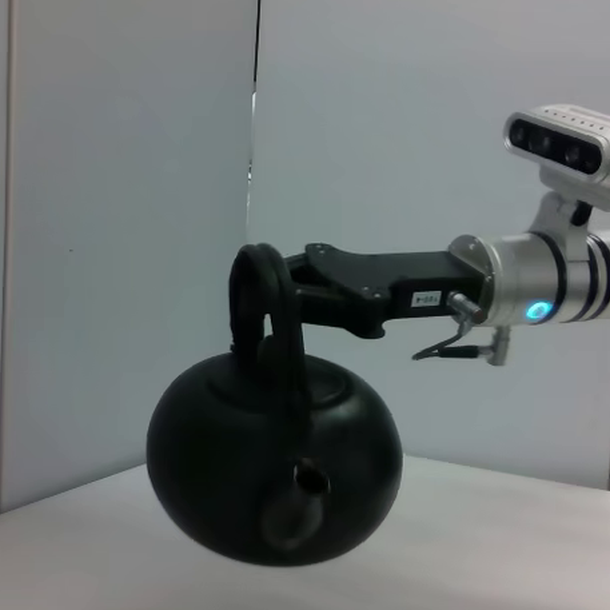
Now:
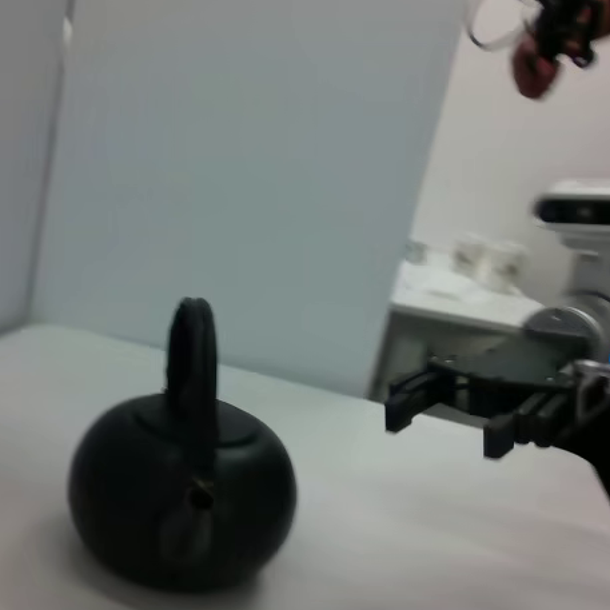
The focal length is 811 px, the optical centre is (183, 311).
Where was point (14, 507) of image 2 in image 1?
[208, 573]
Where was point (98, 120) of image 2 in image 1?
[288, 232]
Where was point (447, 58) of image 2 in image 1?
out of view
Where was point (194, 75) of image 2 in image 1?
[375, 176]
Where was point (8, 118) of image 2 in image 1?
[204, 236]
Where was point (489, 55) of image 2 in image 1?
out of view
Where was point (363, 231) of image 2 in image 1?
hidden
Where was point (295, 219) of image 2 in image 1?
hidden
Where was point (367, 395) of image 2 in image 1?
[607, 485]
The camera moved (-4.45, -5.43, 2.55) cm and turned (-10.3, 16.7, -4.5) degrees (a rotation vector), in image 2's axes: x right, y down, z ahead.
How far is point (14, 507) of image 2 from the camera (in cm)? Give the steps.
In image 1: (208, 573)
Lens distortion: small
With the camera's turn undone = (208, 573) rotated by (10.3, -16.7, 4.5) degrees = (-45, 417)
Shift in y = 417 − 507 = -90 px
Pixels from centre = 417 − 311 = 106 px
Depth = (focal length × move down − pixels from centre × move ahead) / shift = (811 × (-5.43) − 106 × 2.55) / (-90) = (-4403.73 − 270.3) / (-90) = -4674.03 / (-90) = 51.9 cm
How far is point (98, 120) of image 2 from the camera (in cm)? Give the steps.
In image 1: (288, 232)
Lens distortion: small
With the camera's turn undone = (288, 232) rotated by (10.3, -16.7, 4.5) degrees = (61, 78)
Shift in y = 78 − 120 = -42 px
Pixels from centre = 78 − 311 = -233 px
Depth = (focal length × move down − pixels from centre × move ahead) / shift = (811 × (-5.43) − (-233) × 2.55) / (-42) = (-4403.73 − (-594.15)) / (-42) = -3809.58 / (-42) = 90.7 cm
